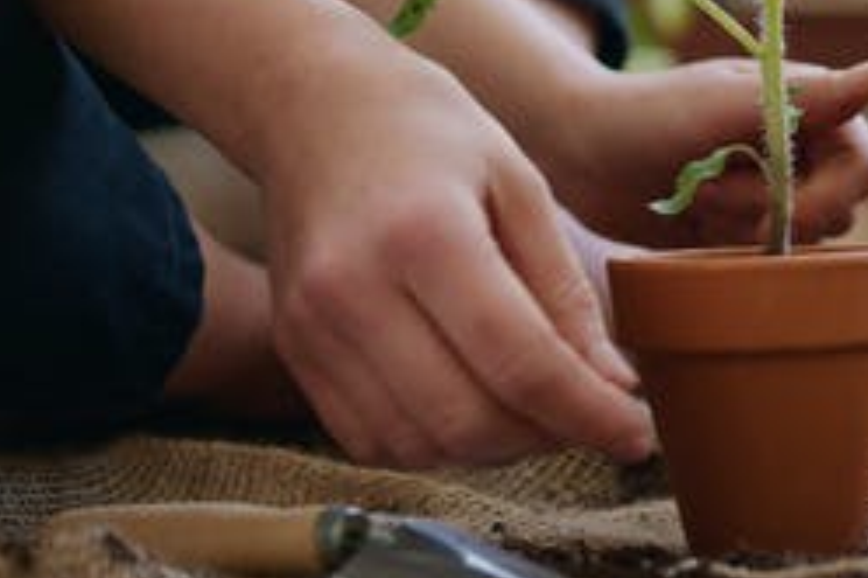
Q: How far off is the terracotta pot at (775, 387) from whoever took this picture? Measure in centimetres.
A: 101.5 centimetres.
